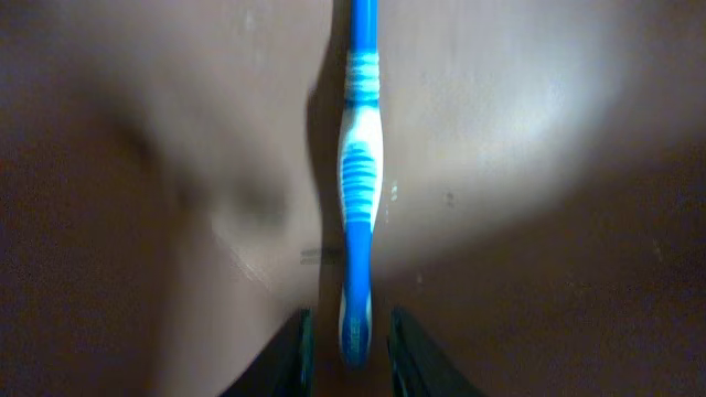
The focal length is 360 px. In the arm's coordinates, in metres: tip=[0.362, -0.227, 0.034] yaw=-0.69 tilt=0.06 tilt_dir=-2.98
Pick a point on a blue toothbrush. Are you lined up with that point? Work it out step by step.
Blue toothbrush: at (361, 126)
Going straight down, the gripper lands at: (353, 268)
Offset right in the image ~ 0.002 m
Offset up in the image ~ 0.047 m
Image right, in the arm's axes = (cos(yaw), sin(yaw)) = (cos(-0.69), sin(-0.69)) = (0.771, -0.637)
Image up, in the arm's axes = (-sin(yaw), cos(yaw)) = (0.637, 0.771)
Move = offset right * image right + offset up * image up = 0.002 * (0.771, -0.637) + 0.047 * (0.637, 0.771) = (0.031, 0.035) m
Target = tip + move = (0.362, -0.227) + (0.031, 0.035) = (0.393, -0.192) m
Distance to move = sqrt(0.031**2 + 0.035**2) = 0.047 m
Lined up (within 0.02 m)? 0.047 >= 0.02, so no
